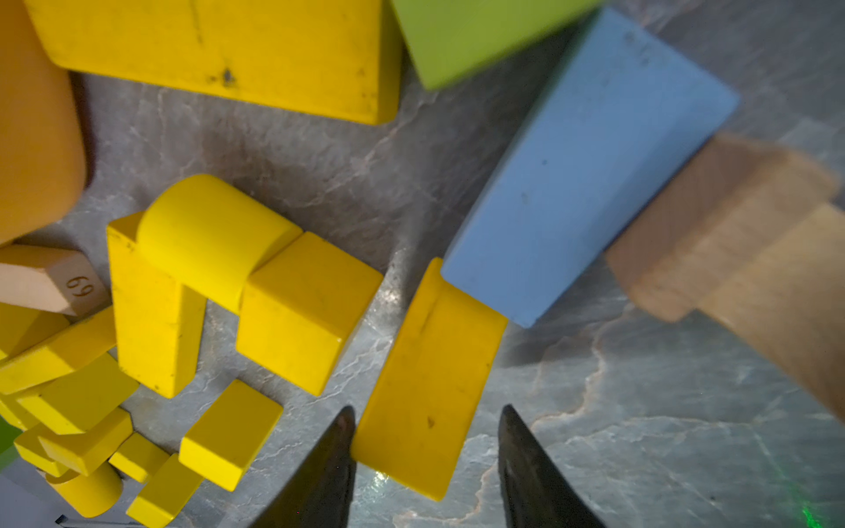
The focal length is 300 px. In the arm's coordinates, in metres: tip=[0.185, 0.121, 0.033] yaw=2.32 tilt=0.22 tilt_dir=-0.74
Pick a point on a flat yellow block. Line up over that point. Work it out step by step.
Flat yellow block: pixel (430, 379)
Spot straight below the gripper: (440, 365)
Error right in the image ≈ 0.001 m
Error up in the image ≈ 0.026 m (measured in the arm's xy plane; from this camera angle, the point appears below the landing spot)
Image right, in the arm's axes = (cos(yaw), sin(yaw)) = (cos(2.32), sin(2.32)) = (-0.681, 0.732)
Image up, in the arm's axes = (-sin(yaw), cos(yaw)) = (-0.732, -0.681)
Move = error right × image right + error up × image up = 0.001 × (-0.681, 0.732) + 0.026 × (-0.732, -0.681) = (-0.020, -0.017) m
New position = tip + move = (0.185, 0.121) + (-0.020, -0.017) = (0.165, 0.104) m
Distance to move = √((-0.020)² + (-0.017)²) = 0.026 m
Lined up before moving (within 0.02 m)? 0.026 ≥ 0.02, so no
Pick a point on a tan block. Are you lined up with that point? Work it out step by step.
Tan block: pixel (731, 237)
Spot straight below the gripper: (440, 365)
Error right in the image ≈ 0.050 m
Error up in the image ≈ 0.070 m
Image right, in the arm's axes = (cos(yaw), sin(yaw)) = (cos(2.32), sin(2.32)) = (-0.681, 0.732)
Image up, in the arm's axes = (-sin(yaw), cos(yaw)) = (-0.732, -0.681)
Move = error right × image right + error up × image up = 0.050 × (-0.681, 0.732) + 0.070 × (-0.732, -0.681) = (-0.085, -0.011) m
New position = tip + move = (0.185, 0.121) + (-0.085, -0.011) = (0.100, 0.110) m
Distance to move = √((-0.085)² + (-0.011)²) = 0.086 m
Lined up (within 0.02 m)? 0.086 ≥ 0.02, so no
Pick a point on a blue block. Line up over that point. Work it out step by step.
Blue block: pixel (589, 165)
Spot straight below the gripper: (440, 365)
Error right in the image ≈ 0.030 m
Error up in the image ≈ 0.077 m
Image right, in the arm's axes = (cos(yaw), sin(yaw)) = (cos(2.32), sin(2.32)) = (-0.681, 0.732)
Image up, in the arm's axes = (-sin(yaw), cos(yaw)) = (-0.732, -0.681)
Move = error right × image right + error up × image up = 0.030 × (-0.681, 0.732) + 0.077 × (-0.732, -0.681) = (-0.077, -0.030) m
New position = tip + move = (0.185, 0.121) + (-0.077, -0.030) = (0.108, 0.091) m
Distance to move = √((-0.077)² + (-0.030)²) = 0.083 m
Lined up before moving (within 0.02 m)? 0.083 ≥ 0.02, so no
